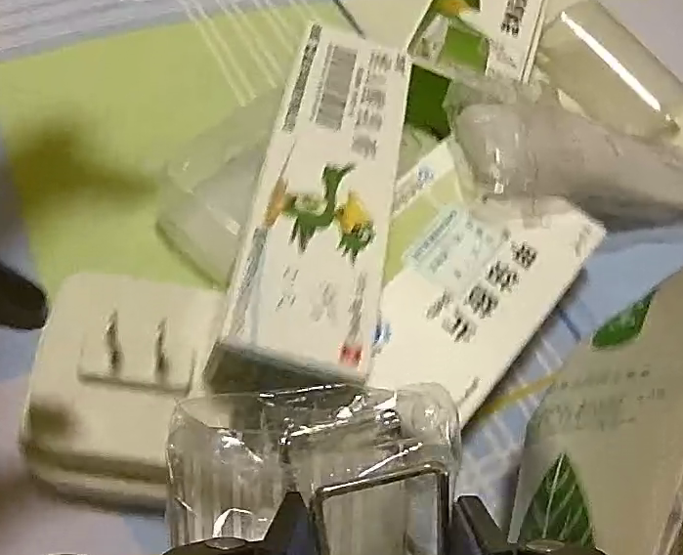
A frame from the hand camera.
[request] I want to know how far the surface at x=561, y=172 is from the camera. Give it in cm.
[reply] The estimated depth of the surface at x=561, y=172 from the camera is 26.4 centimeters.
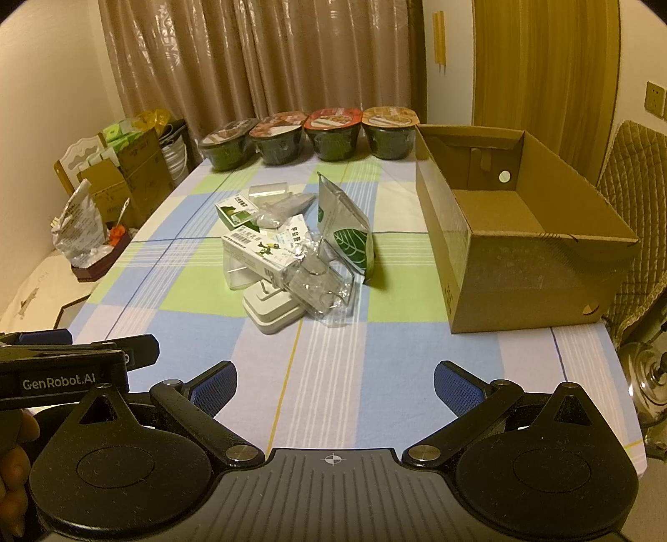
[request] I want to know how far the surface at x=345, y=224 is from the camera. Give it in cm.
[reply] The estimated depth of the surface at x=345, y=224 from the camera is 36.8 centimeters.
